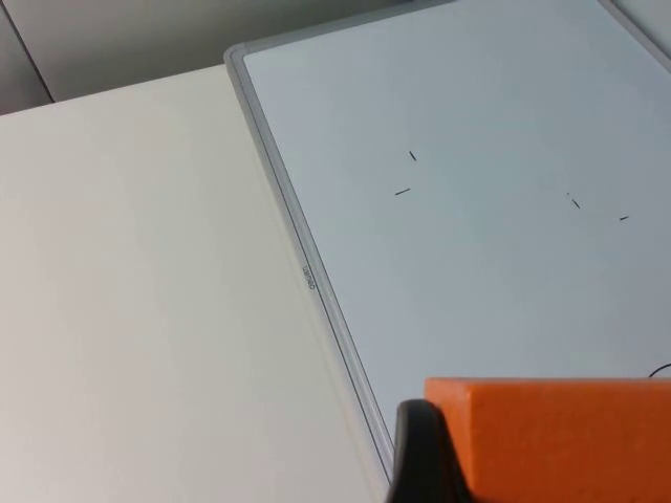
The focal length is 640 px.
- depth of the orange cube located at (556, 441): 0.090 metres.
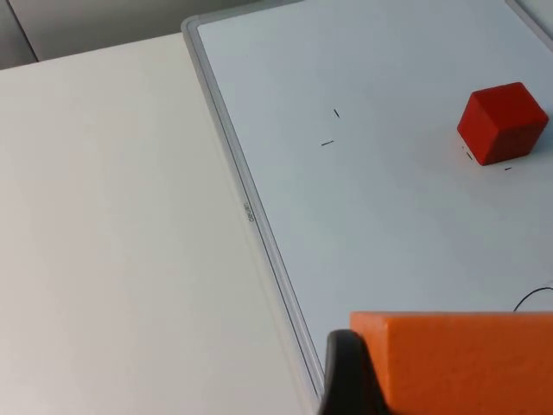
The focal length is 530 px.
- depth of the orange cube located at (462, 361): 0.090 metres.
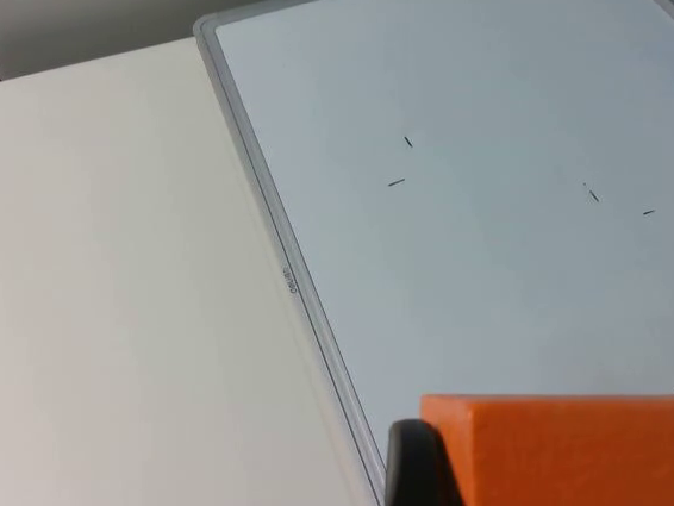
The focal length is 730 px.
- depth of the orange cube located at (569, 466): 0.090 metres.
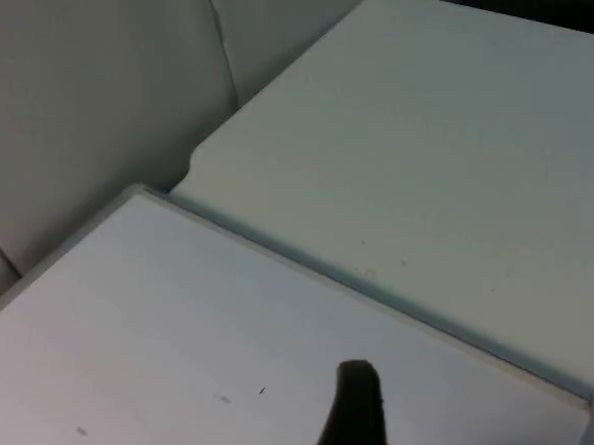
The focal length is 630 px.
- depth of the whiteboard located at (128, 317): 0.673 metres.
